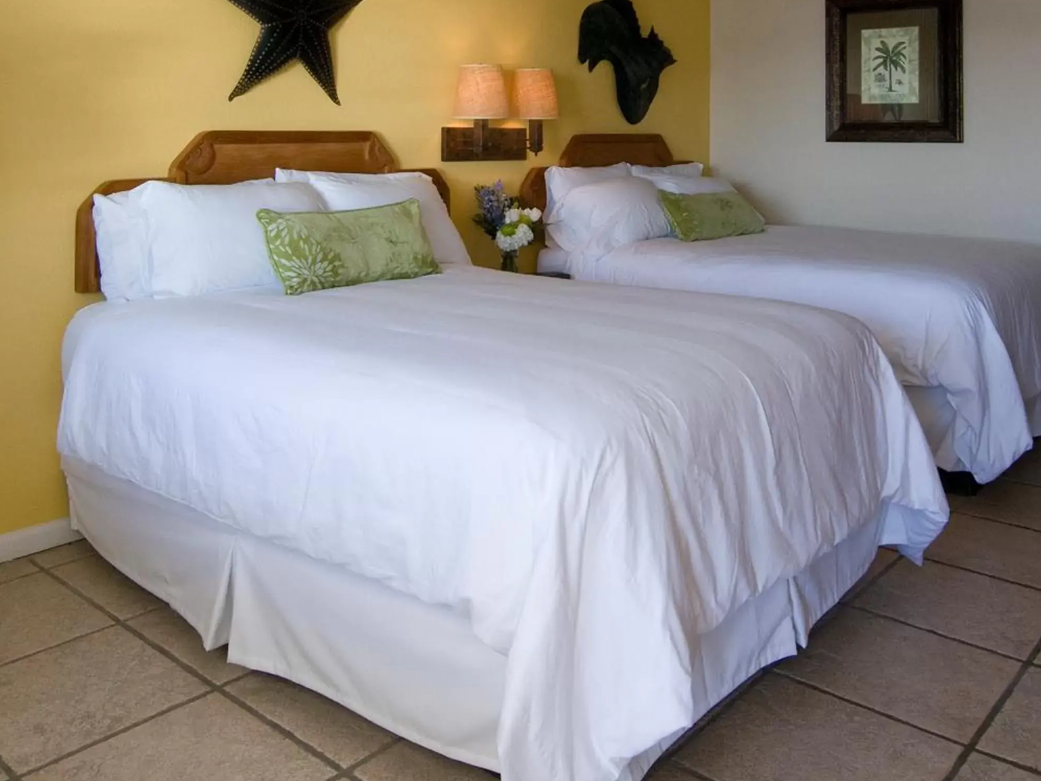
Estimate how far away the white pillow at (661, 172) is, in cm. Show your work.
Edge pixels: (631, 173), (703, 170)
Real size ≈ 37.4 cm
Size in pixels = √((703 − 631)² + (173 − 170)²) = 72 px
Focal length ≈ 1070 px
Depth = focal length × real size / size in pixels = 1070 × 37.4 / 72 = 555.8 cm
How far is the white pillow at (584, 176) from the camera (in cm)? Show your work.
Edge pixels: (544, 218), (630, 164)
Real size ≈ 47.0 cm
Size in pixels = √((630 − 544)² + (218 − 164)²) = 102 px
Depth = focal length × real size / size in pixels = 1070 × 47.0 / 102 = 493.0 cm
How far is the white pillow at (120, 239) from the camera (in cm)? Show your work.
Edge pixels: (116, 192), (128, 301)
Real size ≈ 33.5 cm
Size in pixels = √((128 − 116)² + (301 − 192)²) = 110 px
Depth = focal length × real size / size in pixels = 1070 × 33.5 / 110 = 325.9 cm
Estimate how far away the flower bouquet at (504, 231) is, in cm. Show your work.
Edge pixels: (502, 181), (502, 268)
Real size ≈ 37.5 cm
Size in pixels = 268 − 181 = 87 px
Depth = focal length × real size / size in pixels = 1070 × 37.5 / 87 = 461.2 cm
